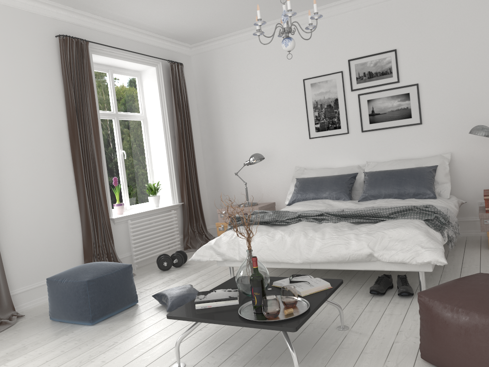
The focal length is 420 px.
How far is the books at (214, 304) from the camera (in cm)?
258.4
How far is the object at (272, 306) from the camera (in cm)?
222.6
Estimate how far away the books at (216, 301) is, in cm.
258.4
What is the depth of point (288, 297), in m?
2.310
